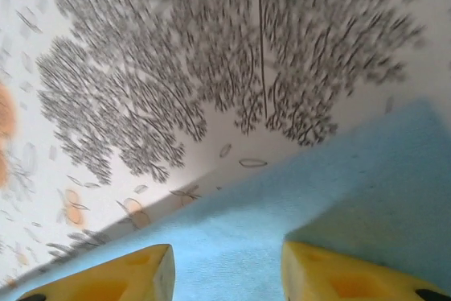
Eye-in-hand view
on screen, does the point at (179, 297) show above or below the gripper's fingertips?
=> below
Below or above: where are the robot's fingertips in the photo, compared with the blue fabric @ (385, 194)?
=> below
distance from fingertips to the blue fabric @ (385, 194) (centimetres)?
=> about 4.7 centimeters
